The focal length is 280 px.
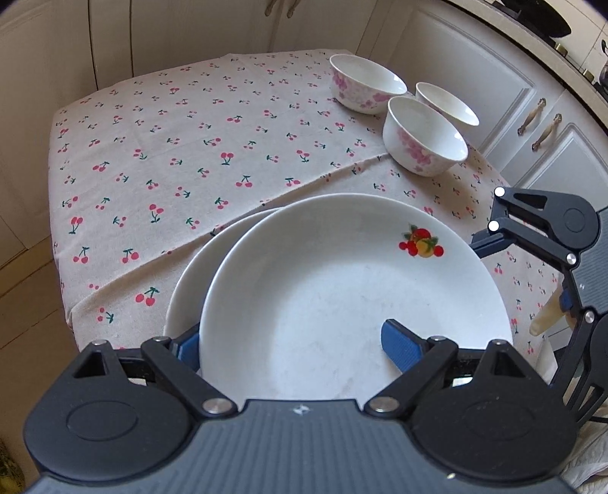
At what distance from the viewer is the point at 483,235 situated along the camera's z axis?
0.547 feet

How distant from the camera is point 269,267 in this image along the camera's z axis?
0.508ft

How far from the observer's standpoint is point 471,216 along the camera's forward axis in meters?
0.293

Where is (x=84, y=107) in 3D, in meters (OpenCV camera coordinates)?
(-0.276, -0.189, 0.243)

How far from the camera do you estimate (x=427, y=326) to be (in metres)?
0.166

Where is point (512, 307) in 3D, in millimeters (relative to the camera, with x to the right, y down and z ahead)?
(226, 56, 238)

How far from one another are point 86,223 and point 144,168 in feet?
0.240

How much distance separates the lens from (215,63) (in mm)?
339

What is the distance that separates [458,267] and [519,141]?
717mm

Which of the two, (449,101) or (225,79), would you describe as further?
(449,101)

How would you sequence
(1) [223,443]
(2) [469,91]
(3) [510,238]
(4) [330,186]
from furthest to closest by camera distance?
(2) [469,91], (4) [330,186], (3) [510,238], (1) [223,443]

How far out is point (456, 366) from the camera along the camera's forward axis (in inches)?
3.44

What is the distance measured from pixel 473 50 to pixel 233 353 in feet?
2.954

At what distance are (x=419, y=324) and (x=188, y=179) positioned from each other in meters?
0.213

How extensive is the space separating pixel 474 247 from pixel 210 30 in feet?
2.252

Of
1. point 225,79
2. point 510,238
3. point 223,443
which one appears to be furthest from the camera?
point 225,79

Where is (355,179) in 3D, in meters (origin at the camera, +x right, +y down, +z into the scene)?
(0.054, -0.075, 0.269)

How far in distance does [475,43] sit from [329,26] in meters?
0.439

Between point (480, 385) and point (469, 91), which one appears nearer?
point (480, 385)

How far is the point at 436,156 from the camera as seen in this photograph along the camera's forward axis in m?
0.248

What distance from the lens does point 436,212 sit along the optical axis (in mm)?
278

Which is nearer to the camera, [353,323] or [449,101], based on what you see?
[353,323]

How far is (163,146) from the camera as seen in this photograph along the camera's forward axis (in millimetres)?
238
